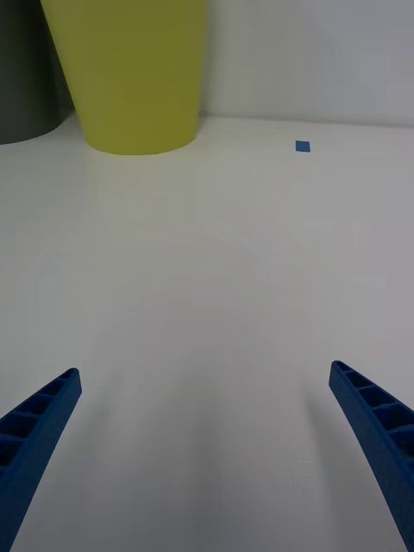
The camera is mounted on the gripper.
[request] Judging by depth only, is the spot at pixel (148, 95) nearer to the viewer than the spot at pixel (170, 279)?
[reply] no
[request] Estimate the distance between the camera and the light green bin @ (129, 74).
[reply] 36.1 centimetres
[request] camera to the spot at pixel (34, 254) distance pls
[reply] 27.5 centimetres
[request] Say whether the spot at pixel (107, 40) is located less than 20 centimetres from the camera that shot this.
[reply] no
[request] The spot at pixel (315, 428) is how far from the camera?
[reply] 17.4 centimetres
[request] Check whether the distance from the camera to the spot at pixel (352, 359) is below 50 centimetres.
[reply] yes
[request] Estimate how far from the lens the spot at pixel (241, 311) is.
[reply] 23.3 centimetres
